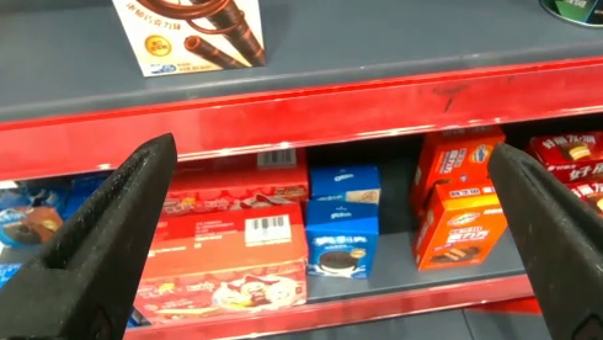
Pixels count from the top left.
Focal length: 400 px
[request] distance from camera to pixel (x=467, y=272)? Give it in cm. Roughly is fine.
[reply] 62 cm
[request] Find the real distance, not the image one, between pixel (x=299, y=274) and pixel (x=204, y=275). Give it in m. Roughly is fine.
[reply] 0.12 m
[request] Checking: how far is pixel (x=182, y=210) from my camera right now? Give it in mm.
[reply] 564 mm
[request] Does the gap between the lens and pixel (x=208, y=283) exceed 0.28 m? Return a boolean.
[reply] true
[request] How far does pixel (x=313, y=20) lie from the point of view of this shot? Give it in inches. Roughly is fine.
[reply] 13 in
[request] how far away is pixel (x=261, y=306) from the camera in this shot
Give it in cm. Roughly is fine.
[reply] 57 cm
